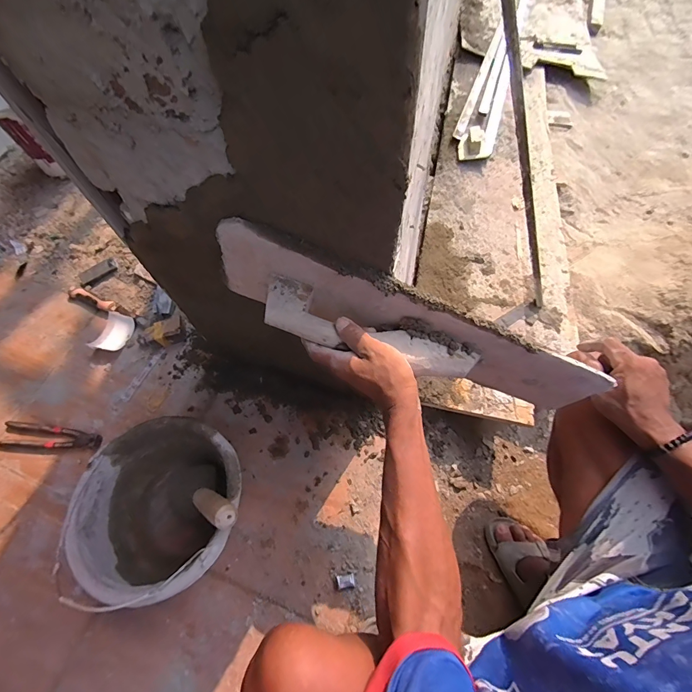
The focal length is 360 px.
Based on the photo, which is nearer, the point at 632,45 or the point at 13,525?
the point at 13,525

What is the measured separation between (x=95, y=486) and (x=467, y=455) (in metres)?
0.67

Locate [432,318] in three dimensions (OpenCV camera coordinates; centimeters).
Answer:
(9.5, -3.0, 40.5)

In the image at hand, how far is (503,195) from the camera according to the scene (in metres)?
1.03

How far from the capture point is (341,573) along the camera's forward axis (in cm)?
60.6

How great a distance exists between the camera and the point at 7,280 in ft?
2.89

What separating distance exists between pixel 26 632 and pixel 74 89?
0.78 meters

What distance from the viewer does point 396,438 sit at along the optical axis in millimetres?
379

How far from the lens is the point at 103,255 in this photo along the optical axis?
889 mm

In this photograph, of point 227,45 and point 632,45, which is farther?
point 632,45

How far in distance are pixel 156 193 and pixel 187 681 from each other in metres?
0.70

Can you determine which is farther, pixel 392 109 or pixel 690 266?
pixel 690 266

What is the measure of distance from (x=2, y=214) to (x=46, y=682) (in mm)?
1098

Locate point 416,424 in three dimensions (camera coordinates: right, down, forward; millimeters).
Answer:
(74, 84, 386)

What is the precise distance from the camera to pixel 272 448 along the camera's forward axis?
702 millimetres

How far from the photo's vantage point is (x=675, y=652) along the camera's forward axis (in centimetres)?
24.0

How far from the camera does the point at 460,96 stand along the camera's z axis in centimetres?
123.5

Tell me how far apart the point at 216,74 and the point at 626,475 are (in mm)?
608

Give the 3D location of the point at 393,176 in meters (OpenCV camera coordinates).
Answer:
(0.036, -0.131, 0.281)

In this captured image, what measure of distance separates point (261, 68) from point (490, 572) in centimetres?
78.2

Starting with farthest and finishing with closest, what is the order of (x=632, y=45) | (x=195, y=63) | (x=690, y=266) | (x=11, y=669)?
1. (x=632, y=45)
2. (x=690, y=266)
3. (x=11, y=669)
4. (x=195, y=63)

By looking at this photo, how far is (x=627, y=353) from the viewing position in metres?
0.45

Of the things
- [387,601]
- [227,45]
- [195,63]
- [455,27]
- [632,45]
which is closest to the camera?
[227,45]
